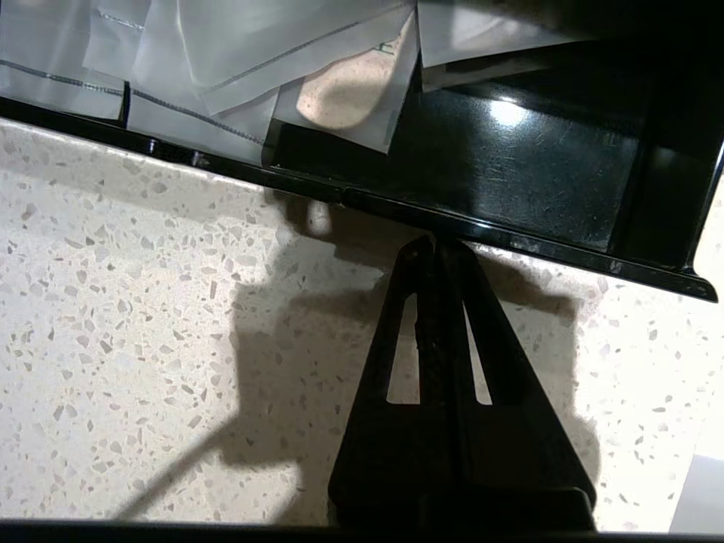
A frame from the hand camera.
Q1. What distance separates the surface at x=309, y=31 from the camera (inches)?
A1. About 5.8 in.

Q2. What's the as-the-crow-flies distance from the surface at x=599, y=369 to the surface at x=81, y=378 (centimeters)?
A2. About 18.2 cm.

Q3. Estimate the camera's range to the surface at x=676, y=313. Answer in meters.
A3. About 0.153 m.

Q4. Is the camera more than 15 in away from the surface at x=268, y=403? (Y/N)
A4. N.

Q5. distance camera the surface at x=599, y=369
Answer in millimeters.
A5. About 158 mm.

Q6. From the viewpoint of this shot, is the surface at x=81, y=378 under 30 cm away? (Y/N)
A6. Y.

